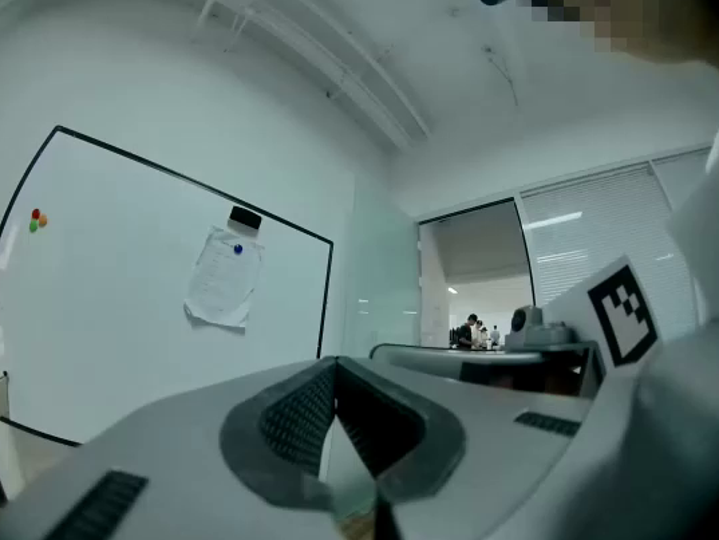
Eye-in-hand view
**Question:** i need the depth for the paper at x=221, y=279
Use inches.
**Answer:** 24.1

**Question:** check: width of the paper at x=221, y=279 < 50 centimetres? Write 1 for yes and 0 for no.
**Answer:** 1

